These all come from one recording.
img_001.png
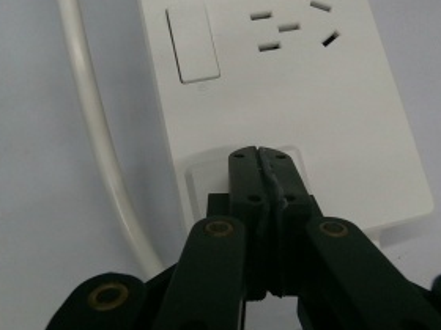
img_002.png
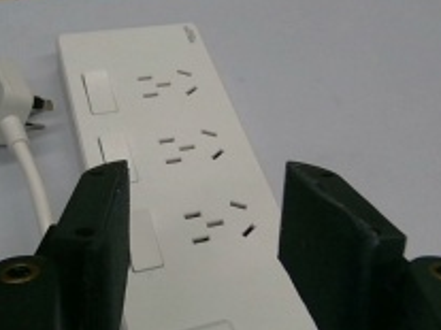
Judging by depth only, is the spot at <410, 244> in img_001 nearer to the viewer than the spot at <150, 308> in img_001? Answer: No
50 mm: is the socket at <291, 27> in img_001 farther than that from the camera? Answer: Yes
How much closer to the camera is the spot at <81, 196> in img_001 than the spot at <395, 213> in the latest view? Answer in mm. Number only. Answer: 136
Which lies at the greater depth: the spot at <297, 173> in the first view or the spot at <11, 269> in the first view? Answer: spot at <11, 269> in the first view
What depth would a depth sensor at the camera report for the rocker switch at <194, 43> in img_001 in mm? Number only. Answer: 120
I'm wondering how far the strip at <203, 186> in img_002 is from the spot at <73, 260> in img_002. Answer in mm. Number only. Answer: 150
